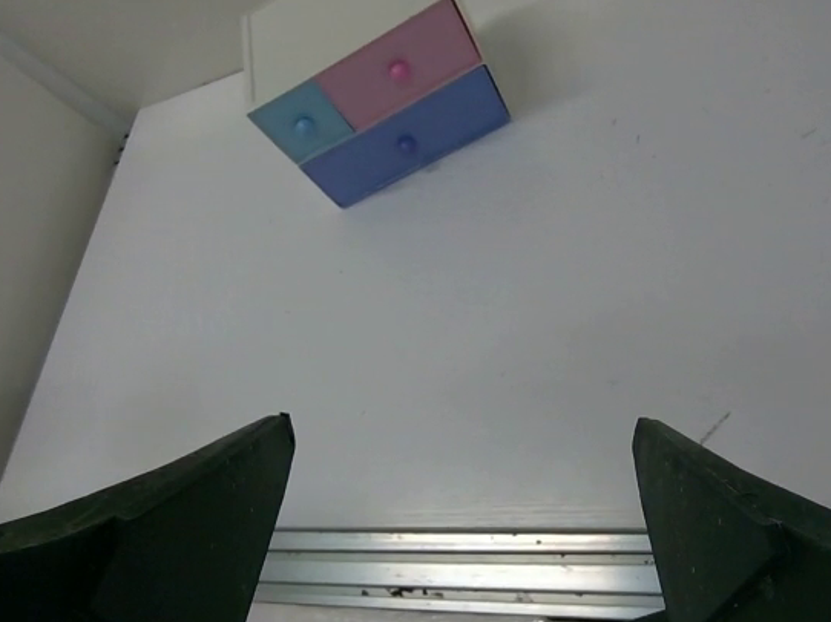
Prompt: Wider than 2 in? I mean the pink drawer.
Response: Yes

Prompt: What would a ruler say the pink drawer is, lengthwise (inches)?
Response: ~5.8 in

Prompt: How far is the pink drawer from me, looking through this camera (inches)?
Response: ~22.5 in

